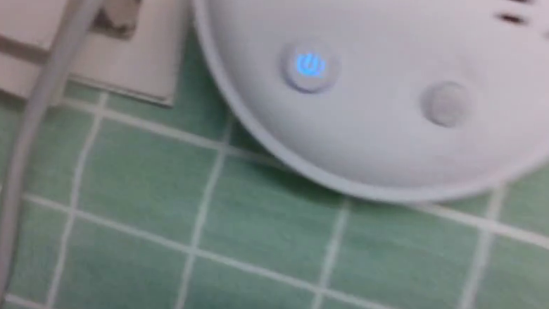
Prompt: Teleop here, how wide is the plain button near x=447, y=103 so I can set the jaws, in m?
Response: around 0.014 m

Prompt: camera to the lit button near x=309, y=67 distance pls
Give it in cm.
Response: around 19.4 cm

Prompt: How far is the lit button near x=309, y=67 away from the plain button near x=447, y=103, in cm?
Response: around 4.3 cm

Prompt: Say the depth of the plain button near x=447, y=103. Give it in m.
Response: around 0.190 m

